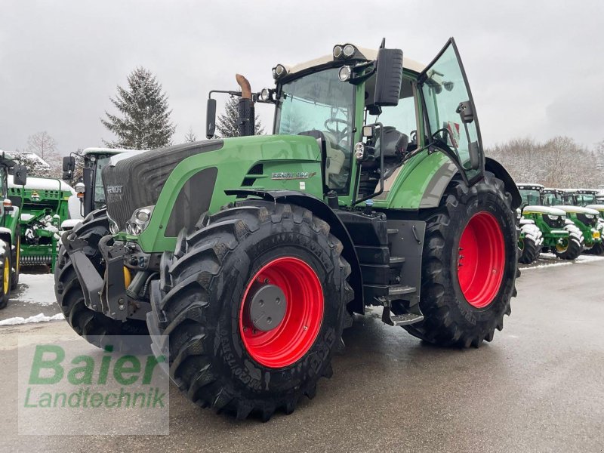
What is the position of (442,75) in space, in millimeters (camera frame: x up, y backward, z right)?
(1431, -4660, 1331)

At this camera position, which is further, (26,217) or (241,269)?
(26,217)

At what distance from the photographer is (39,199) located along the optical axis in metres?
11.3

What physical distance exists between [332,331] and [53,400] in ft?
6.69

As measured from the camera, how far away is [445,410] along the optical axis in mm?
3385

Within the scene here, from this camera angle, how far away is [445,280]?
442 cm

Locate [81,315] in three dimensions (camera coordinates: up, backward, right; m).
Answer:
(-0.76, -4.22, -1.89)

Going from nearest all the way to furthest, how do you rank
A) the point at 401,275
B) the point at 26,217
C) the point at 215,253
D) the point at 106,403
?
the point at 215,253, the point at 106,403, the point at 401,275, the point at 26,217

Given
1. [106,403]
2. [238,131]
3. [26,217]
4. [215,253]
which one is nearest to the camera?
[215,253]

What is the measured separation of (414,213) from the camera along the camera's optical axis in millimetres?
4547

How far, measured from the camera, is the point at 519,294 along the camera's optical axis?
7973mm

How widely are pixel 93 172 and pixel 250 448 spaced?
30.0ft

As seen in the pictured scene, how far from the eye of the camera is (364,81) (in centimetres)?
430

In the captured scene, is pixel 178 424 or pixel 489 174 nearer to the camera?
pixel 178 424

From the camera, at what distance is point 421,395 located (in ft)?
12.0

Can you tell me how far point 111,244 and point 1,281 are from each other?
3851 millimetres

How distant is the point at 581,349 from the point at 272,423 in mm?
3451

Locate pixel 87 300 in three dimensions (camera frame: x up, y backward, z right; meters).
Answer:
(-0.53, -3.52, -1.53)

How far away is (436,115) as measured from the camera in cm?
492

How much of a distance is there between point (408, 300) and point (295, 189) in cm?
143

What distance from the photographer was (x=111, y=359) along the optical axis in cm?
438

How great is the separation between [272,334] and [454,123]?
2681 mm

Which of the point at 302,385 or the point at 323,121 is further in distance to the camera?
the point at 323,121
